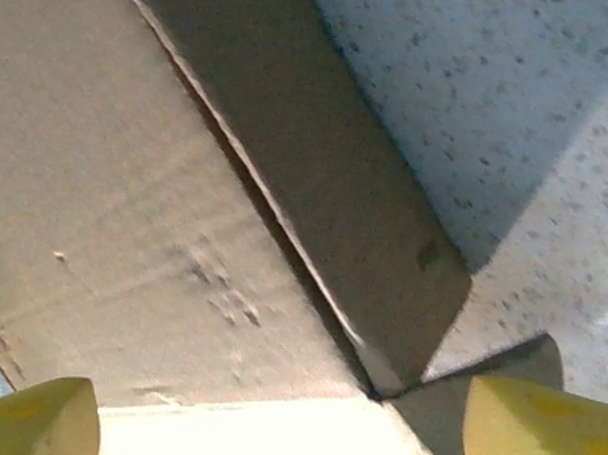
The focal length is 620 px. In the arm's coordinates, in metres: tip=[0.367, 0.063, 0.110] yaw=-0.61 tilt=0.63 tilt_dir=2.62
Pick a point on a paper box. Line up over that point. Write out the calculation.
Paper box: at (112, 159)
Going straight down, the gripper lands at: (501, 157)
Gap right in the image ≈ -0.090 m
Gap up in the image ≈ -0.003 m
Image right, in the arm's axes = (cos(yaw), sin(yaw)) = (cos(-0.61), sin(-0.61)) = (0.820, -0.573)
Image up, in the arm's axes = (-sin(yaw), cos(yaw)) = (0.573, 0.820)
Move = gap right * image right + gap up * image up = -0.090 * (0.820, -0.573) + (-0.003) * (0.573, 0.820) = (-0.076, 0.049) m
New position = tip + move = (0.367, 0.063) + (-0.076, 0.049) = (0.291, 0.112) m
Length of the move = sqrt((-0.076)^2 + 0.049^2) = 0.090 m
Already lined up (within 0.02 m)? 0.090 >= 0.02, so no
